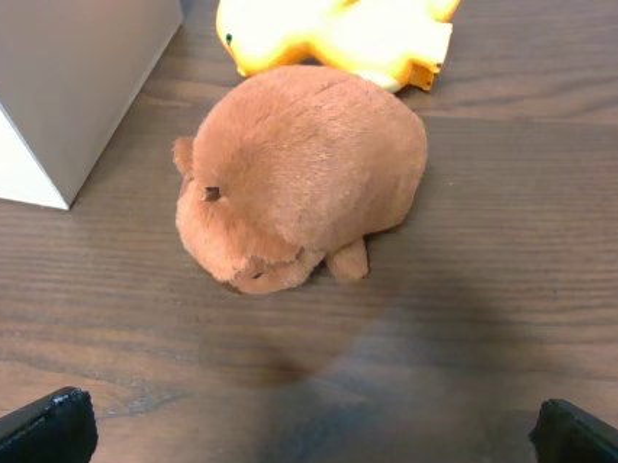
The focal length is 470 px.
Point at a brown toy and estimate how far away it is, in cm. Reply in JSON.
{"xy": [301, 161], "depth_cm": 17.4}
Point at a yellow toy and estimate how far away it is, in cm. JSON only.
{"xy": [380, 38], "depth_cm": 25.7}
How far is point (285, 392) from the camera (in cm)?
19.9
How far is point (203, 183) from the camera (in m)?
0.184
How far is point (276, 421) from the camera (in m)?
0.192
